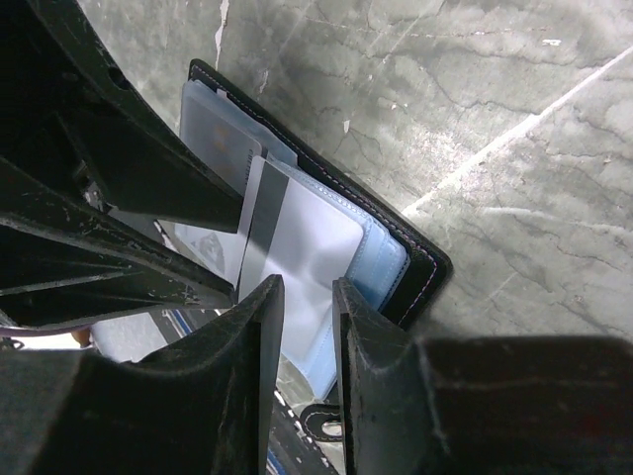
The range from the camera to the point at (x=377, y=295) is 5.4 in.
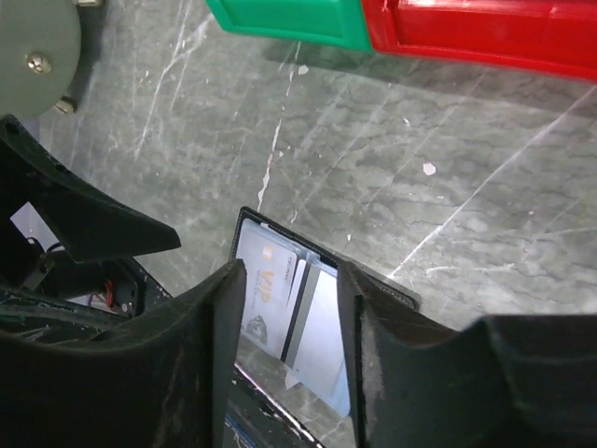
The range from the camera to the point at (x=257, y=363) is 12.6 in.
